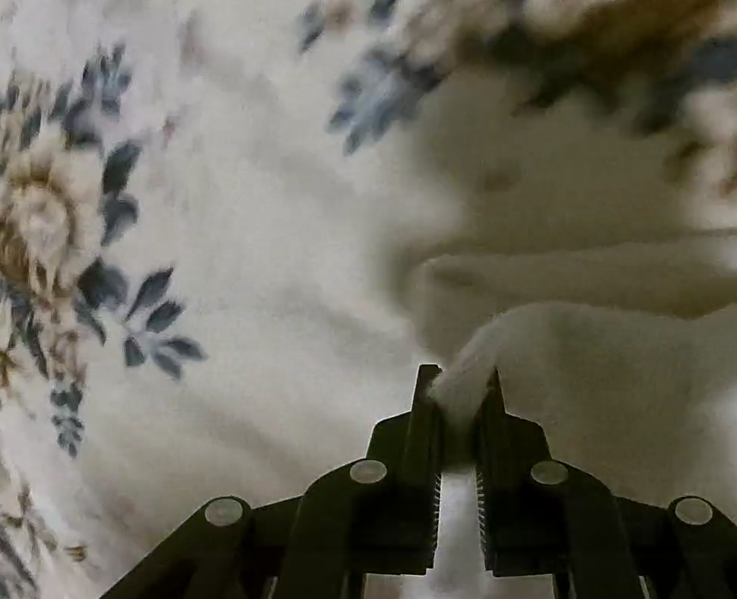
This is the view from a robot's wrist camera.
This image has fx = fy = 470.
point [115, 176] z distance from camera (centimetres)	19.9
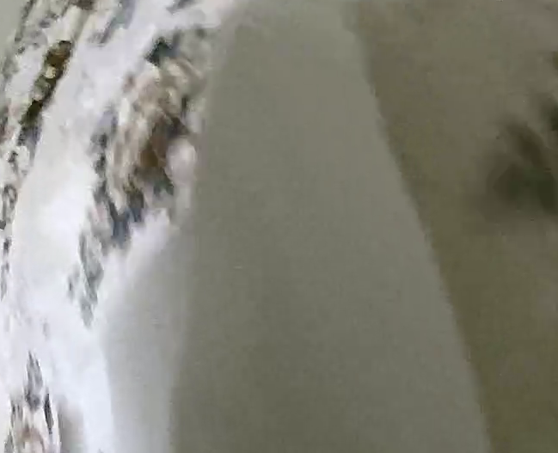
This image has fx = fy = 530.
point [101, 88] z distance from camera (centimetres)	49.4
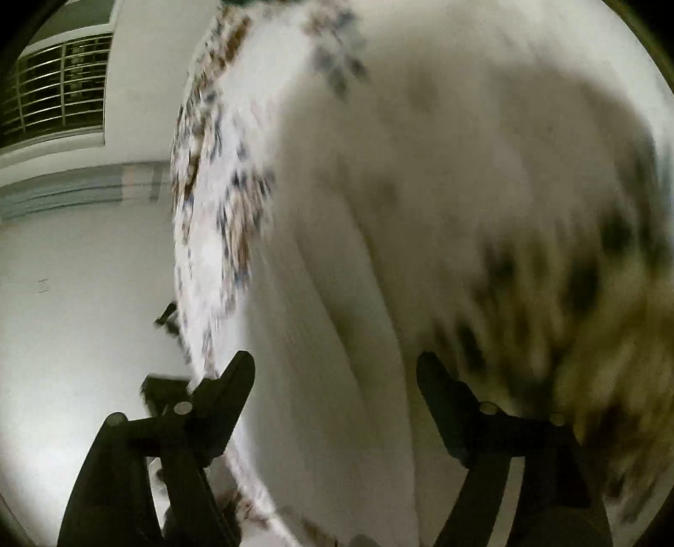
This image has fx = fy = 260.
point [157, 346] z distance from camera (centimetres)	149.2
